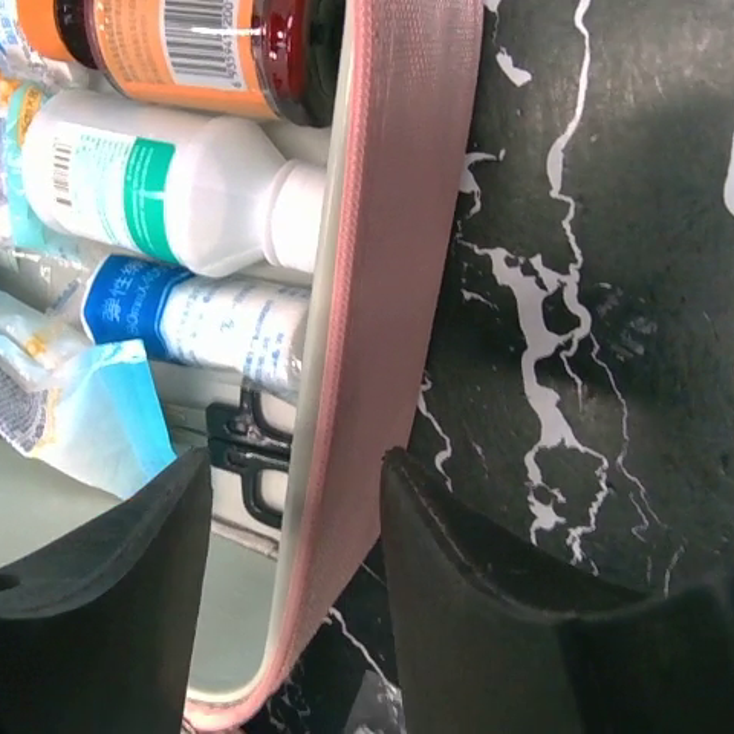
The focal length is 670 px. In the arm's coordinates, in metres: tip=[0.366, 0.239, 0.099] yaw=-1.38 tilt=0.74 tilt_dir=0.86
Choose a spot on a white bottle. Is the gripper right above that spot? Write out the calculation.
White bottle: pixel (175, 190)
Going straight down, the gripper lands at: (399, 359)
Gap right in the picture ≈ -0.048 m
Gap up in the picture ≈ 0.054 m
Picture right, in the arm's axes = (cos(yaw), sin(yaw)) = (cos(-1.38), sin(-1.38)) = (0.190, -0.982)
Picture up, in the arm's axes = (-sin(yaw), cos(yaw)) = (0.982, 0.190)
Move = gap right · picture right + gap up · picture up = -0.048 · (0.190, -0.982) + 0.054 · (0.982, 0.190) = (0.044, 0.057) m
New position = tip + move = (0.366, 0.239) + (0.044, 0.057) = (0.410, 0.296) m
Distance to move = √(0.044² + 0.057²) = 0.072 m
Lined up (within 0.02 m)? 0.072 ≥ 0.02, so no
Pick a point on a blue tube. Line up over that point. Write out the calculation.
Blue tube: pixel (205, 321)
Going straight down, the gripper lands at: (399, 359)
Gap right in the picture ≈ -0.048 m
Gap up in the picture ≈ 0.014 m
Picture right, in the arm's axes = (cos(yaw), sin(yaw)) = (cos(-1.38), sin(-1.38)) = (0.190, -0.982)
Picture up, in the arm's axes = (-sin(yaw), cos(yaw)) = (0.982, 0.190)
Move = gap right · picture right + gap up · picture up = -0.048 · (0.190, -0.982) + 0.014 · (0.982, 0.190) = (0.005, 0.050) m
New position = tip + move = (0.366, 0.239) + (0.005, 0.050) = (0.371, 0.289) m
Distance to move = √(0.005² + 0.050²) = 0.050 m
Already lined up (within 0.02 m)? 0.050 ≥ 0.02, so no
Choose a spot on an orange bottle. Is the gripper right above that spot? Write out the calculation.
Orange bottle: pixel (190, 52)
Going straight down, the gripper lands at: (399, 359)
Gap right in the picture ≈ -0.040 m
Gap up in the picture ≈ 0.088 m
Picture right, in the arm's axes = (cos(yaw), sin(yaw)) = (cos(-1.38), sin(-1.38)) = (0.190, -0.982)
Picture up, in the arm's axes = (-sin(yaw), cos(yaw)) = (0.982, 0.190)
Move = gap right · picture right + gap up · picture up = -0.040 · (0.190, -0.982) + 0.088 · (0.982, 0.190) = (0.079, 0.056) m
New position = tip + move = (0.366, 0.239) + (0.079, 0.056) = (0.445, 0.295) m
Distance to move = √(0.079² + 0.056²) = 0.097 m
Lined up (within 0.02 m)? 0.097 ≥ 0.02, so no
